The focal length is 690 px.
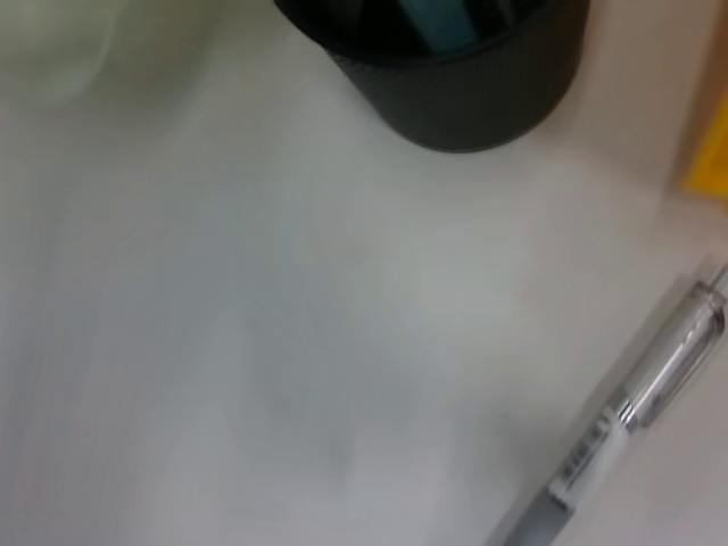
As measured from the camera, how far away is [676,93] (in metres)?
0.23

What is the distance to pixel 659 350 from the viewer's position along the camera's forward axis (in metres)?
0.23

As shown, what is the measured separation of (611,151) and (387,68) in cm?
11.1

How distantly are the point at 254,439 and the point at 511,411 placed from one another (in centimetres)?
9.8

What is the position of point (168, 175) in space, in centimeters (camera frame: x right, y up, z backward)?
(-8.1, 4.0, -27.7)

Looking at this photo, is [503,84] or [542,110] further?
[542,110]

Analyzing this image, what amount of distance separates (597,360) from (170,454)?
0.17 metres

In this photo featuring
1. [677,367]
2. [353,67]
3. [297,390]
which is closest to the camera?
[353,67]

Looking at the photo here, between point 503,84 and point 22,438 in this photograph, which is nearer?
point 503,84

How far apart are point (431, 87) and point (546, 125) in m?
0.08

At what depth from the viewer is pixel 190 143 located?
0.903 ft

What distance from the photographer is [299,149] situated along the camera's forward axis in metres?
0.26

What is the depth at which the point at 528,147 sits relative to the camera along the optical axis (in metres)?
0.24

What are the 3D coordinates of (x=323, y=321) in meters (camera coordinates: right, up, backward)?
(-0.018, -0.018, -0.259)

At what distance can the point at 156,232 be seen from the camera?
0.28 m

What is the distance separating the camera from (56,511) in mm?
284

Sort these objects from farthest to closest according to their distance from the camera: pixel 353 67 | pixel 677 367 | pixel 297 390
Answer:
pixel 297 390
pixel 677 367
pixel 353 67

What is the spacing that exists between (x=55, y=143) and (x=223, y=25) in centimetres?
8.7

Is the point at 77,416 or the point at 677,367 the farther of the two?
the point at 77,416

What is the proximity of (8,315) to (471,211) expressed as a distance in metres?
0.20

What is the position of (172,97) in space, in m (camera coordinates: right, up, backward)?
(-0.080, 0.071, -0.278)

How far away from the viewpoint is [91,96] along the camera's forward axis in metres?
0.29

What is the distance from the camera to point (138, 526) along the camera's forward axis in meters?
0.28
